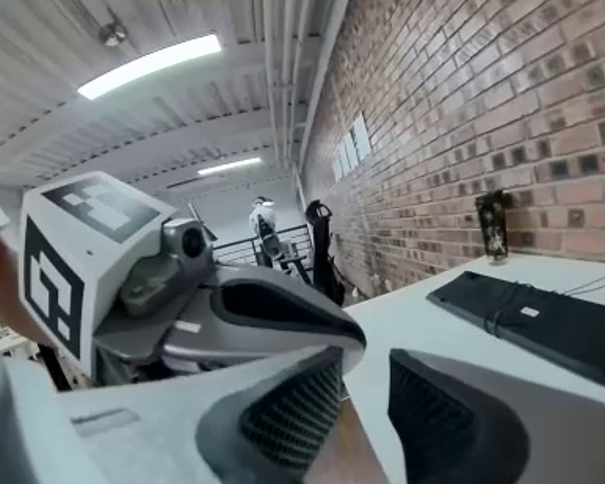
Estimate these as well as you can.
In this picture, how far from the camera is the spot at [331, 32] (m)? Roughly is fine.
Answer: Looks like 1.61m.
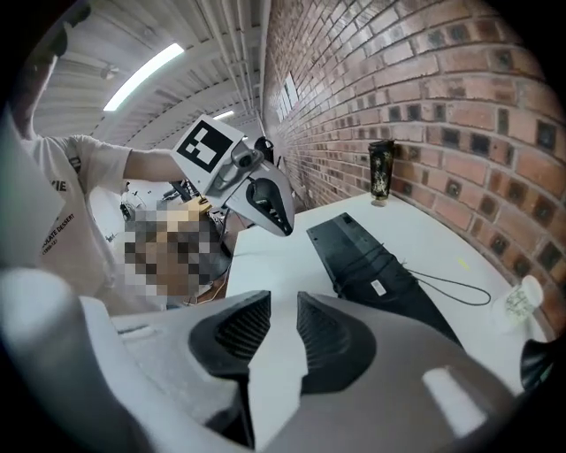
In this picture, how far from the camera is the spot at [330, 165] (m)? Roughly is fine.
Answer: Looks like 0.88m.
